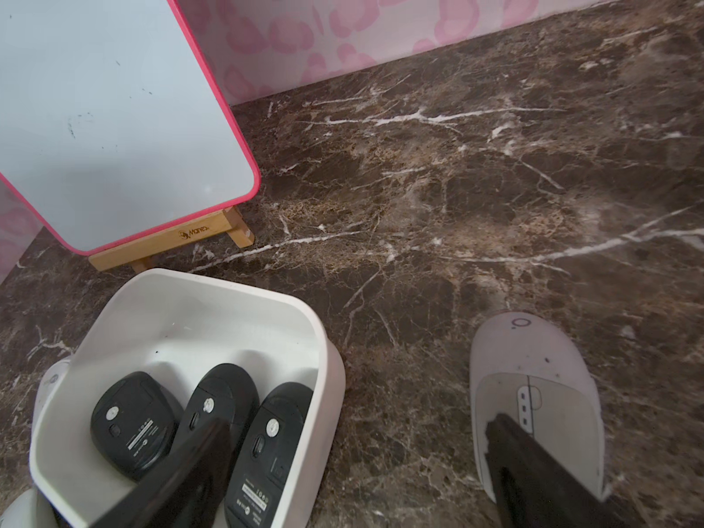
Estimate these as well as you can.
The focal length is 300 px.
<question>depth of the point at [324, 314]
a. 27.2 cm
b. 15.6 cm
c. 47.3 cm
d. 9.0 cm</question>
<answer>a.</answer>
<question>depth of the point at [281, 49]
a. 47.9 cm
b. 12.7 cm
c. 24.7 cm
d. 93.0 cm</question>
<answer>a.</answer>
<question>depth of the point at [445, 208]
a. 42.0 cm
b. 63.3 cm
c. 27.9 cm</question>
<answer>c.</answer>
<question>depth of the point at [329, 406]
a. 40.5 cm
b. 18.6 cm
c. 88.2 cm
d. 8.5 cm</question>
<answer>b.</answer>
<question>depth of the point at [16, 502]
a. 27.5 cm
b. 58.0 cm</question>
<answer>a.</answer>
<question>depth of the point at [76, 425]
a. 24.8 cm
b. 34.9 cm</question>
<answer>a.</answer>
